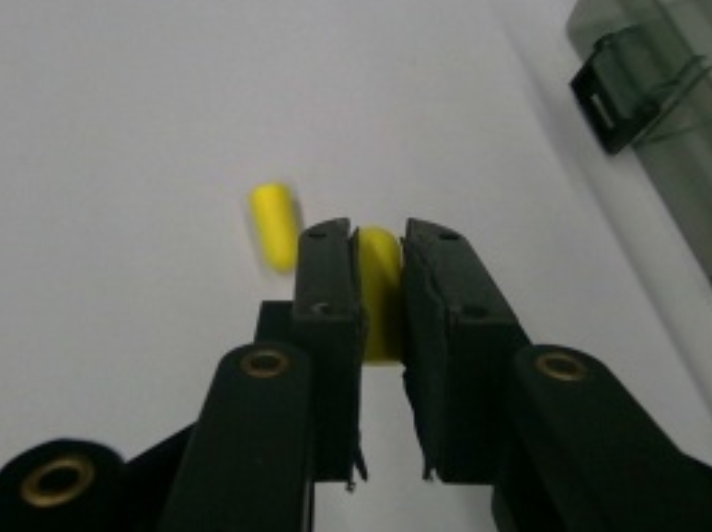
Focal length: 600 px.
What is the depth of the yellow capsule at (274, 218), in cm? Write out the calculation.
Real span ≈ 2.6 cm
Edges: (266, 186), (289, 271)
Span in the image = sqrt((289 - 266)^2 + (271 - 186)^2) = 88 px
Distance from the camera = focal length * real span / span in the image = 600 * 2.6 / 88 = 17.7 cm
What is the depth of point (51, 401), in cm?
16.8
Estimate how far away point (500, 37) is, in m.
0.206
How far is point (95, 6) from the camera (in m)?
0.221
